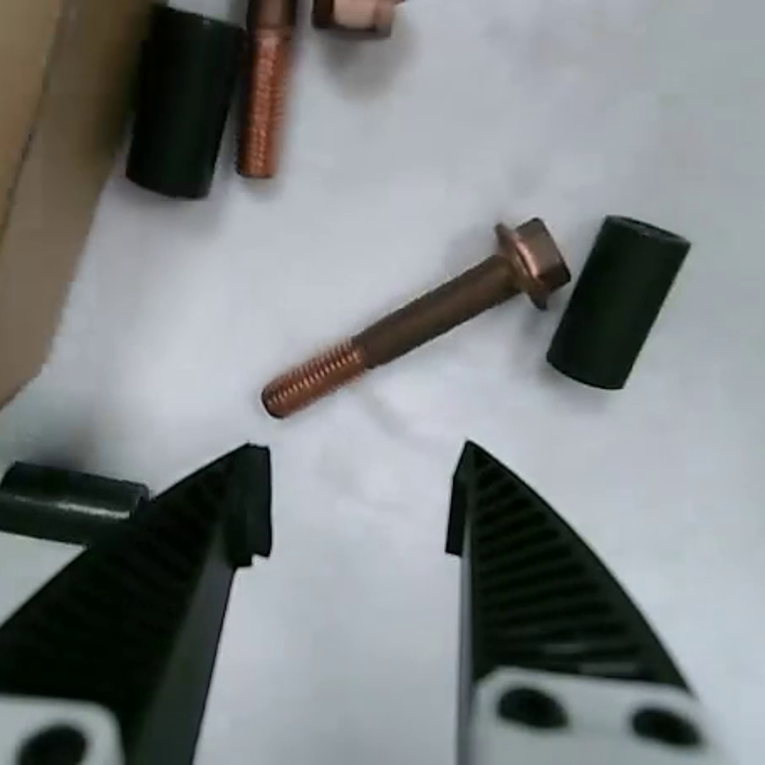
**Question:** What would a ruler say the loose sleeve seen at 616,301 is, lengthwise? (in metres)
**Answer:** Roughly 0.037 m.

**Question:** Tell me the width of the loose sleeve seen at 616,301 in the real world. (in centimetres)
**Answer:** 1.8 cm wide.

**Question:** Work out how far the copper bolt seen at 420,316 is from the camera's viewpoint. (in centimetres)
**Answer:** 17.7 cm.

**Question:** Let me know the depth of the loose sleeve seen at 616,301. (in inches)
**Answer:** Its depth is about 6.5 in.

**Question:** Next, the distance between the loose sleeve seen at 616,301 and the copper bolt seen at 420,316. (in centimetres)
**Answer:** My estimate is 4.3 cm.

